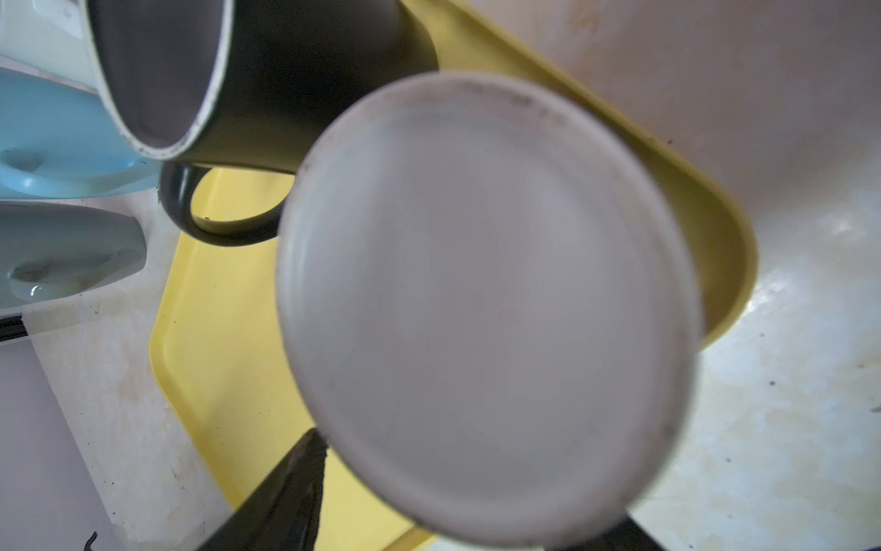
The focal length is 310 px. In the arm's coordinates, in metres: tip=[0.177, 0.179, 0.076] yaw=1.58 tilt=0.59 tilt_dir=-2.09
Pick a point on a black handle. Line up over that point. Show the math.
Black handle: at (252, 230)
Going straight down, the gripper lands at: (500, 352)
Gap right in the image ≈ -0.107 m
Gap up in the image ≈ 0.056 m
Image right, in the arm's axes = (cos(yaw), sin(yaw)) = (cos(1.58), sin(1.58)) = (-0.009, 1.000)
Image up, in the arm's axes = (-sin(yaw), cos(yaw)) = (-1.000, -0.009)
Move = gap right × image right + gap up × image up = -0.107 × (-0.009, 1.000) + 0.056 × (-1.000, -0.009) = (-0.055, -0.108) m
Goal = tip + move = (0.177, 0.179) + (-0.055, -0.108) = (0.122, 0.071) m
Length of the move = √((-0.055)² + (-0.108)²) = 0.121 m
Lined up before the move (within 0.02 m)? 0.121 ≥ 0.02, so no
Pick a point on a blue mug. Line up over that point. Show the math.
Blue mug: at (65, 155)
Going straight down, the gripper lands at: (500, 352)
Gap right in the image ≈ -0.281 m
Gap up in the image ≈ 0.098 m
Image right, in the arm's axes = (cos(yaw), sin(yaw)) = (cos(1.58), sin(1.58)) = (-0.009, 1.000)
Image up, in the arm's axes = (-sin(yaw), cos(yaw)) = (-1.000, -0.009)
Move = gap right × image right + gap up × image up = -0.281 × (-0.009, 1.000) + 0.098 × (-1.000, -0.009) = (-0.095, -0.282) m
Goal = tip + move = (0.177, 0.179) + (-0.095, -0.282) = (0.082, -0.103) m
Length of the move = √((-0.095)² + (-0.282)²) = 0.298 m
Lined up before the move (within 0.02 m)? 0.298 ≥ 0.02, so no
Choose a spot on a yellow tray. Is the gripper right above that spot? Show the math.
Yellow tray: at (218, 364)
Going straight down, the gripper lands at: (500, 352)
Gap right in the image ≈ -0.259 m
Gap up in the image ≈ -0.067 m
Image right, in the arm's axes = (cos(yaw), sin(yaw)) = (cos(1.58), sin(1.58)) = (-0.009, 1.000)
Image up, in the arm's axes = (-sin(yaw), cos(yaw)) = (-1.000, -0.009)
Move = gap right × image right + gap up × image up = -0.259 × (-0.009, 1.000) + (-0.067) × (-1.000, -0.009) = (0.069, -0.258) m
Goal = tip + move = (0.177, 0.179) + (0.069, -0.258) = (0.246, -0.079) m
Length of the move = √(0.069² + (-0.258)²) = 0.267 m
Lined up (within 0.02 m)? 0.267 ≥ 0.02, so no
